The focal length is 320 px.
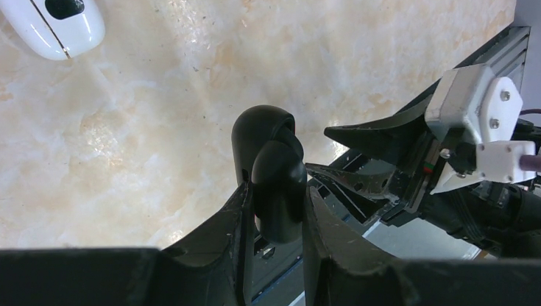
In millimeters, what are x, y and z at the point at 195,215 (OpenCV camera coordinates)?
(-72, 60, 306)

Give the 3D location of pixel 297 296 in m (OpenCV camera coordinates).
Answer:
(0.038, 0.196, 0.434)

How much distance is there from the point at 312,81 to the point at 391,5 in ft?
0.464

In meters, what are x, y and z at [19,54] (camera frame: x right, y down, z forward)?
(-0.152, -0.060, 0.194)

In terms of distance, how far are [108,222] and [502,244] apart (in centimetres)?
29.4

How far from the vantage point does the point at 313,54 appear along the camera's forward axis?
0.324 metres

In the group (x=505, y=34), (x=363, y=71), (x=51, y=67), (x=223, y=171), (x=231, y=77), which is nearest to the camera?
(x=51, y=67)

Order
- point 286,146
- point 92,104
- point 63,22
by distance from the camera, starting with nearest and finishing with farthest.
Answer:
point 286,146, point 63,22, point 92,104

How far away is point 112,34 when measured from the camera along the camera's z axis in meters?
0.218

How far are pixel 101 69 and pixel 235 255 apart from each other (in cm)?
19.5

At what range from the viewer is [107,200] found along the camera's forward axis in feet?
0.831

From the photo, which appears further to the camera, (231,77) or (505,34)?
(505,34)

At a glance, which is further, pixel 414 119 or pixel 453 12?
pixel 453 12

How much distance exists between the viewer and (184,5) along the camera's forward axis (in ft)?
0.783

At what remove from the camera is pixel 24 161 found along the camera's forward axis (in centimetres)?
21.4

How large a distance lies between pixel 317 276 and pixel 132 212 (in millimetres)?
227

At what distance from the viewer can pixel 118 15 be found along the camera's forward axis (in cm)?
21.7

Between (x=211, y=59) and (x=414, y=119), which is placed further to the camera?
(x=211, y=59)

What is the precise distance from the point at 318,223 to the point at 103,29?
7.40 inches

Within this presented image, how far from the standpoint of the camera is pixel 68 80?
21.3cm

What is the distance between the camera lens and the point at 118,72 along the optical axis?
8.99 inches

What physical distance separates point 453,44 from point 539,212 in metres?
0.347

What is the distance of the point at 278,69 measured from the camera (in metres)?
0.305
